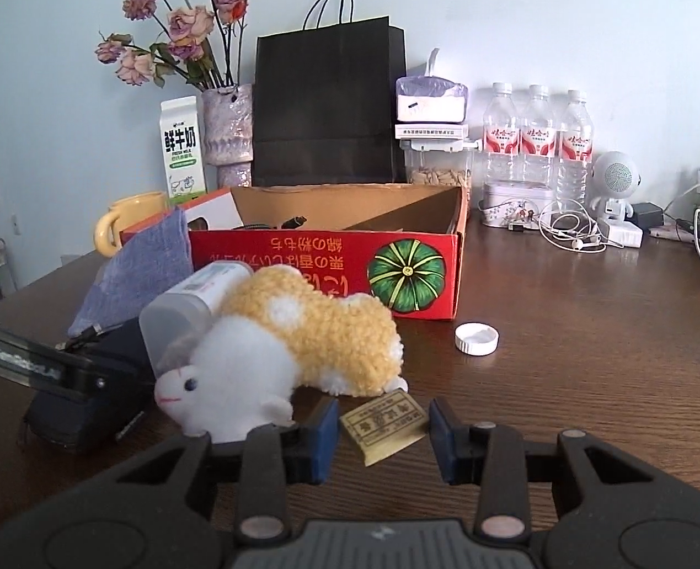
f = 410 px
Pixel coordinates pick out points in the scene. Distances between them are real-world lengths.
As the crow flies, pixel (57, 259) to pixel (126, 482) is 1568 millimetres.
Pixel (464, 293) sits 364 millimetres from the camera.
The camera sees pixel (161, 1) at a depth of 728 millimetres.
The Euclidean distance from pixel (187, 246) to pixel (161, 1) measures 819 millimetres.
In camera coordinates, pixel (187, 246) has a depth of 333 millimetres.
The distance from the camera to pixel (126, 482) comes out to 67 millimetres.
